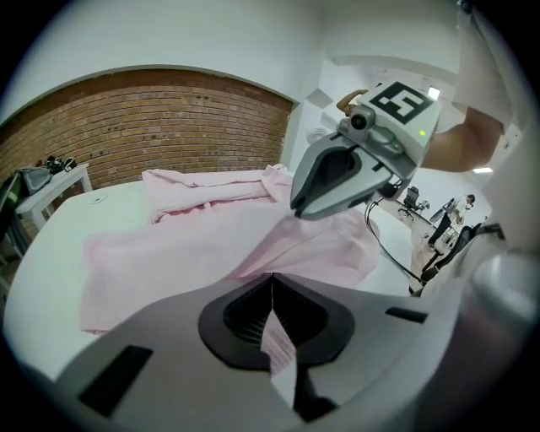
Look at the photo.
* **the spot at [251, 142] depth (from camera) (centimetres):** 136.5
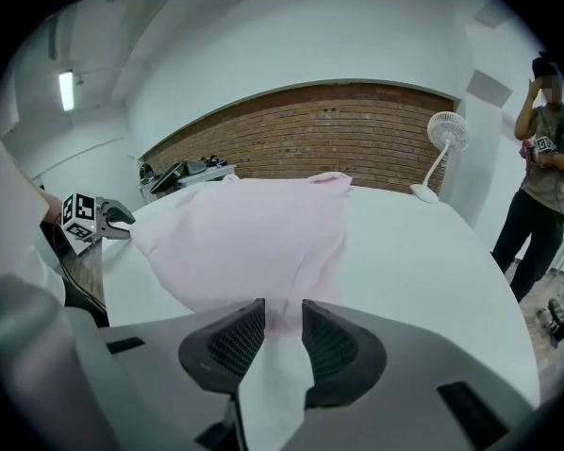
* **the spot at [290, 172] depth (from camera) (centimetres):** 146.5
